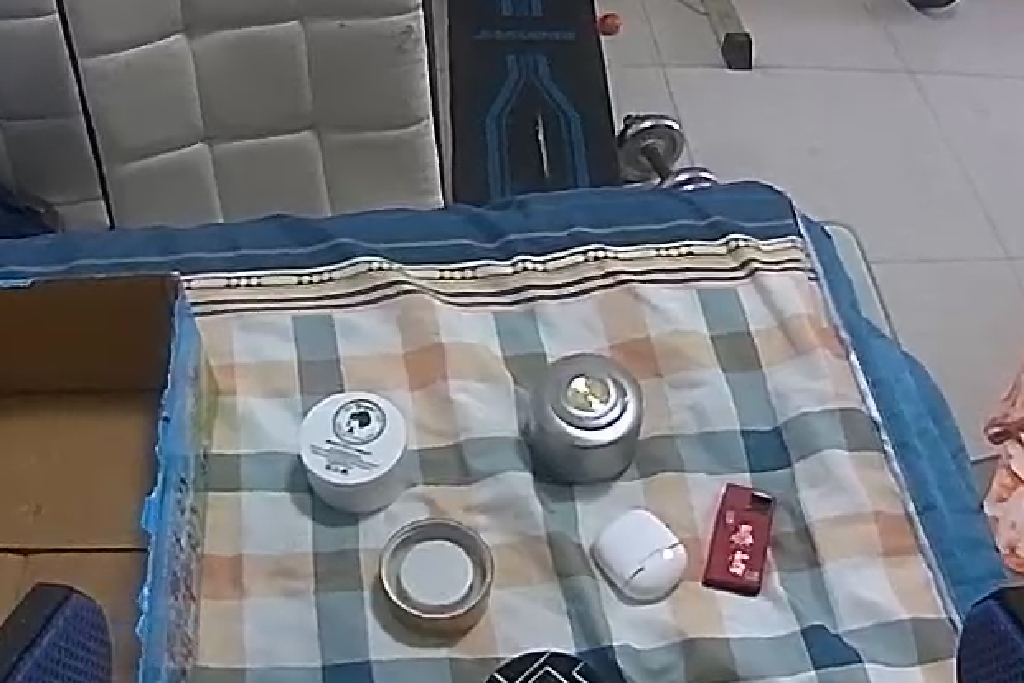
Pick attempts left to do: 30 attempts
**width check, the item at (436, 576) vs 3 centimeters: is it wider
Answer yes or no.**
Yes.

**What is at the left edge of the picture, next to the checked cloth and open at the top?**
A cardboard box

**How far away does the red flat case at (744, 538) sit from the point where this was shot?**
59 centimeters.

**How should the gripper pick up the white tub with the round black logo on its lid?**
Grip it gently around its sides

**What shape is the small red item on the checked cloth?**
A flat rectangle

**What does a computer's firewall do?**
Filters network traffic to block unwanted connections

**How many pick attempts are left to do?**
There are 30 pick attempts left to do.

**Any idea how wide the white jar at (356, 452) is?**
7 centimeters.

